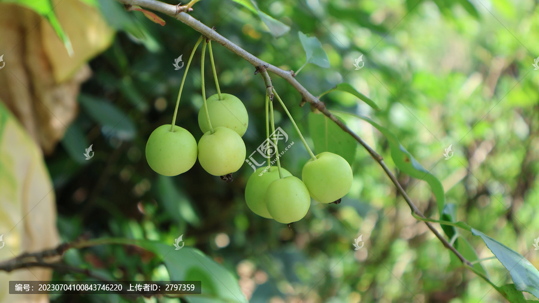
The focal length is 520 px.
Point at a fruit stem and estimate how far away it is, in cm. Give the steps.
Position in the image: (182, 84)
Opposite edges: (170, 130), (199, 38)
Apparent span = sqrt((199 - 170)^2 + (130 - 38)^2) = 96 px
True span ≈ 2.8 cm
Depth = focal length * true span / apparent span = 520 * 2.8 / 96 = 15.2 cm
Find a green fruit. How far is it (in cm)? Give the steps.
Position in the image: (261, 188)
Opposite edges: (253, 211), (270, 166)
Apparent span = sqrt((270 - 253)^2 + (211 - 166)^2) = 48 px
True span ≈ 1.5 cm
Depth = focal length * true span / apparent span = 520 * 1.5 / 48 = 16.2 cm
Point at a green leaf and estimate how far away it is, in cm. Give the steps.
Position in the image: (412, 168)
Opposite edges: (338, 111), (455, 232)
Apparent span = sqrt((455 - 338)^2 + (232 - 111)^2) = 168 px
True span ≈ 5.7 cm
Depth = focal length * true span / apparent span = 520 * 5.7 / 168 = 17.6 cm
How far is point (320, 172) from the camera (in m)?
0.155
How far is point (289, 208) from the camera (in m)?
0.148
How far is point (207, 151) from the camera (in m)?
0.149
